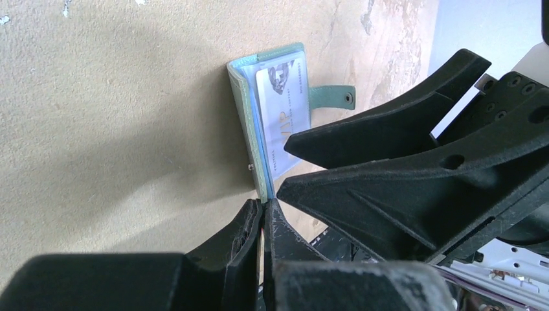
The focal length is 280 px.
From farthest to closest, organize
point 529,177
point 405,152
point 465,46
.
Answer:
point 465,46 → point 405,152 → point 529,177

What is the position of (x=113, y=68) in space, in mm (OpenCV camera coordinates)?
(-77, -42, 129)

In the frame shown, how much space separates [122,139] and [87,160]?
0.02 m

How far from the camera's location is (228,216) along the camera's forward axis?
210mm

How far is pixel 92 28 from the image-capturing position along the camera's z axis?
0.392ft

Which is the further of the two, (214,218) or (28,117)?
(214,218)

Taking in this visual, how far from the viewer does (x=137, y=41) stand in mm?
135

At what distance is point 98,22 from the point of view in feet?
0.40

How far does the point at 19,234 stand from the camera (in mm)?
115

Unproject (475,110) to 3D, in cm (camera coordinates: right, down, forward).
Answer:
(10.7, -2.6, 15.0)

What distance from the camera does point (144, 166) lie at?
0.496 feet

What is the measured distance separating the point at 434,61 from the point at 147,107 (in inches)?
25.34

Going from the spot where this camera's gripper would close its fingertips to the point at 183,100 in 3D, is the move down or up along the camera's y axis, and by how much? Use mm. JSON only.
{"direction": "up", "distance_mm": 58}

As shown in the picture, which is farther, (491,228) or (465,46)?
(465,46)

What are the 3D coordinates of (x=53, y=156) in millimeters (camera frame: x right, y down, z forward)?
(-97, -1, 118)

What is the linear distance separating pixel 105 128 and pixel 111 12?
0.05 m

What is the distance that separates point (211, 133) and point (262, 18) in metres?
0.09

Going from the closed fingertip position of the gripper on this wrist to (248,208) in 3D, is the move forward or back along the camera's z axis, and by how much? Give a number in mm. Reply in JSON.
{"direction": "back", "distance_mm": 27}

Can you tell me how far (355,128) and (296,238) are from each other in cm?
10.4

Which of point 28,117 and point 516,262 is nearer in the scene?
point 28,117

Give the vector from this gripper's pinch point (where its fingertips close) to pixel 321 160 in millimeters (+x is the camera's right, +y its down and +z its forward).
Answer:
(37, -24, 41)

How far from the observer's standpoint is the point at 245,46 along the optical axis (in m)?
0.19

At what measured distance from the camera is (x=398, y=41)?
0.42 meters

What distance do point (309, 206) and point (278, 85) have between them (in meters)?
0.10

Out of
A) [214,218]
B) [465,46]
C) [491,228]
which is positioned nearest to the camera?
[491,228]

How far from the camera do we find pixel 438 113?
0.16 m

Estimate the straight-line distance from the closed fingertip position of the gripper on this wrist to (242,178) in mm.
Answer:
69
